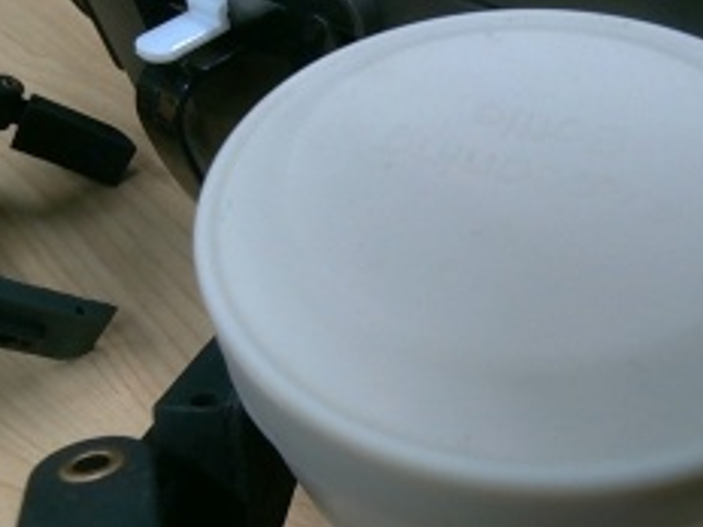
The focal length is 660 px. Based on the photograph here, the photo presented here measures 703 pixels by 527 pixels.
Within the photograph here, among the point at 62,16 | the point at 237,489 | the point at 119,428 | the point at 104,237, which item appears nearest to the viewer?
the point at 237,489

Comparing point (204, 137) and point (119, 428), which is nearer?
point (204, 137)

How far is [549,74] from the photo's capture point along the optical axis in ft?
0.210

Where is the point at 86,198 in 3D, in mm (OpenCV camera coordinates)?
(-86, -21, 230)

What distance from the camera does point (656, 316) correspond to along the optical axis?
4.7 cm

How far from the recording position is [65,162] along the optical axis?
227 mm

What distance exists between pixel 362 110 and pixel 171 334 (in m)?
0.131

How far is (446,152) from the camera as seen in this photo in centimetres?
5.9

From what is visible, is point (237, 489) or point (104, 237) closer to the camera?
point (237, 489)

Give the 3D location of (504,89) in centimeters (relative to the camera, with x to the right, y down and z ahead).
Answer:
(1.5, -1.7, 6.3)

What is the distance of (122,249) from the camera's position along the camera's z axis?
0.208m

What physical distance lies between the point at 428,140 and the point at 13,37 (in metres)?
0.360

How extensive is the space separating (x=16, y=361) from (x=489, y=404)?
0.563 feet

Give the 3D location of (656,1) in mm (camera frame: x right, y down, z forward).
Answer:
(35, -30, 73)

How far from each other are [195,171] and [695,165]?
0.098 meters

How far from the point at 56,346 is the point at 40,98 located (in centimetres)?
9.0

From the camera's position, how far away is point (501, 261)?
5.2cm

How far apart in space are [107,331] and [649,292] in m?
0.165

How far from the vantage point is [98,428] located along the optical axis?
166mm

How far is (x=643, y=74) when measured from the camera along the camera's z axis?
0.204 ft

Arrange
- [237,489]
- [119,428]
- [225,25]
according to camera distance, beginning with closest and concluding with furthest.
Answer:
[237,489] → [225,25] → [119,428]

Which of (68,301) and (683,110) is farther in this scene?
(68,301)

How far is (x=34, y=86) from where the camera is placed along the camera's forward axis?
0.317 metres
